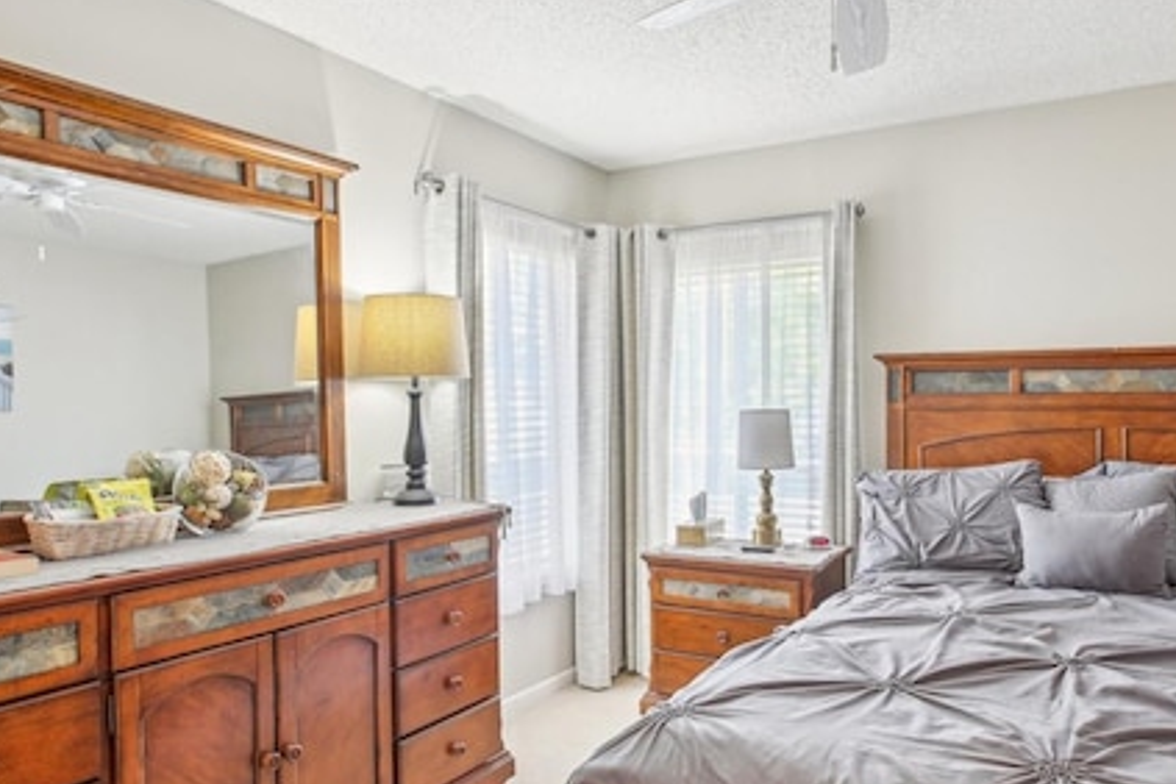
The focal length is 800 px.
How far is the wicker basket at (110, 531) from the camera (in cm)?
201.4
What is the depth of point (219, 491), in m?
2.305
